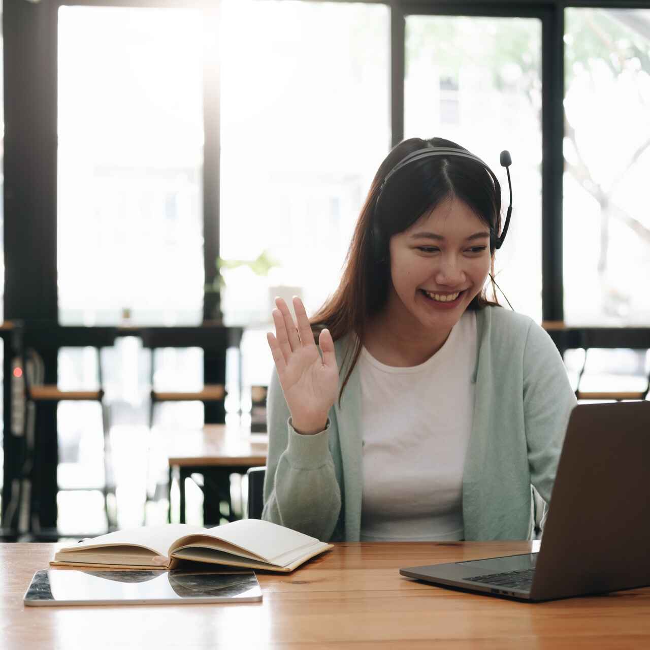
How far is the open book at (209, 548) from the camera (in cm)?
116.9
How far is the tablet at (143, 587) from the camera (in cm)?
105.0
